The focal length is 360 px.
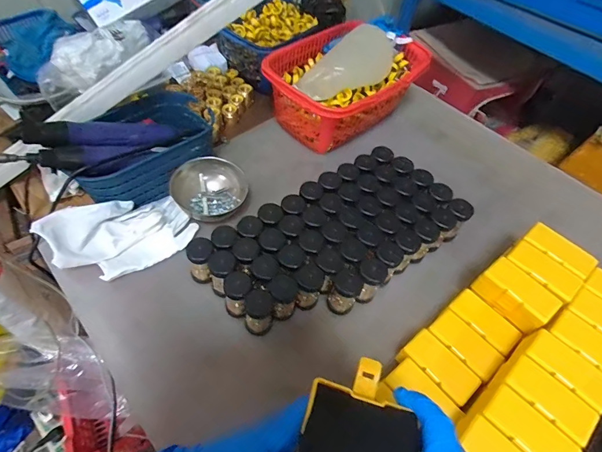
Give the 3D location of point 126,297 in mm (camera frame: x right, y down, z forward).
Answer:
(-232, 95, 461)

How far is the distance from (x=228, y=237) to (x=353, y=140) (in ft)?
1.091

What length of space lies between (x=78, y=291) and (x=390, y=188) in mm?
459

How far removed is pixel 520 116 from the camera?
1.623 m

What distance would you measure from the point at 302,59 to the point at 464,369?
0.579 metres

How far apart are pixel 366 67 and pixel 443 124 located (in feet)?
0.638

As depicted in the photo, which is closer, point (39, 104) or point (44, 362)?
point (39, 104)

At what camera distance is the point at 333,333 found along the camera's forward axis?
1.572 ft

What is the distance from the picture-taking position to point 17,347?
74.0 centimetres

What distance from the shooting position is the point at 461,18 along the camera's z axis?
56.79 inches

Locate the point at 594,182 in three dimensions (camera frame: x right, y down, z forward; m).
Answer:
(0.886, -0.130, 1.177)

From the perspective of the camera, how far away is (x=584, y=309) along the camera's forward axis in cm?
44.0

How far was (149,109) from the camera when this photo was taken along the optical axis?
60.9cm

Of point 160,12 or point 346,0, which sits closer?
point 160,12

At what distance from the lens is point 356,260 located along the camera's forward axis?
0.468 m

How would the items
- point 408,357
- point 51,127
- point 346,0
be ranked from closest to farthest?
point 408,357, point 51,127, point 346,0

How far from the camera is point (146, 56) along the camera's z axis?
535 millimetres

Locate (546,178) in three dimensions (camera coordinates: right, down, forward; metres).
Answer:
(0.433, -0.083, 0.682)

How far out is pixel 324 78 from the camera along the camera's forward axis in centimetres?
61.1

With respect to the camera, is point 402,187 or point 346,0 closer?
point 402,187

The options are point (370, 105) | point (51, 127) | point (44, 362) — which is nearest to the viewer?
point (51, 127)

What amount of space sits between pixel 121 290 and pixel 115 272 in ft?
0.084

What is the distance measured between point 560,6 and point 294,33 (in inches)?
35.89
